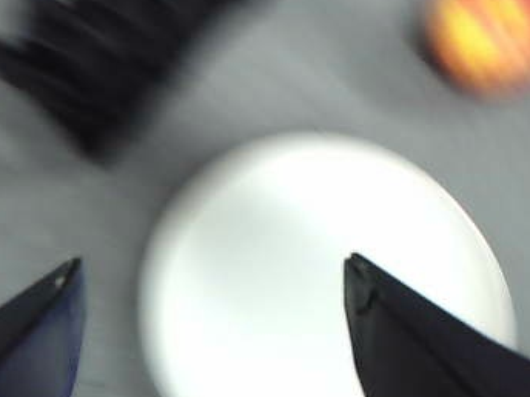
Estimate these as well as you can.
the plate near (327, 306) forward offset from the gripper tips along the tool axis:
24.7 cm
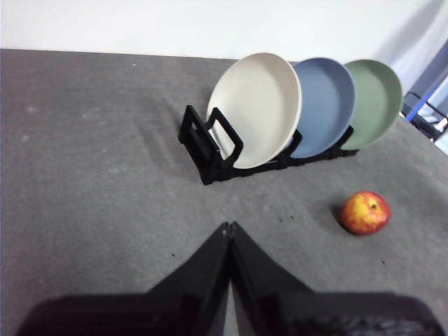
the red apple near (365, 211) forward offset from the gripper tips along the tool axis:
34.7 cm
